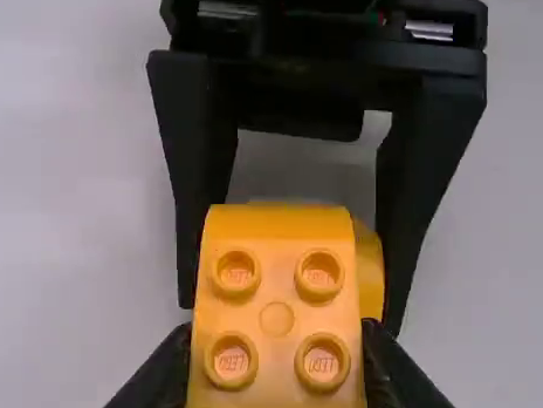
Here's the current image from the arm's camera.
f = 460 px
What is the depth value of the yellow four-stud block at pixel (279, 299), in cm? Roughly 9.0 centimetres.
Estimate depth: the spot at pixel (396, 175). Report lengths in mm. Roughly 139 millimetres.
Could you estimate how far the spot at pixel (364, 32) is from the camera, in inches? Roughly 4.9 inches.
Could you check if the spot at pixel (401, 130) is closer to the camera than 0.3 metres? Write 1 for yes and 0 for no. 1
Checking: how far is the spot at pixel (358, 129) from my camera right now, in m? Roughly 0.173 metres.
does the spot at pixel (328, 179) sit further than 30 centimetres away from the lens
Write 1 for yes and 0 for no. 0
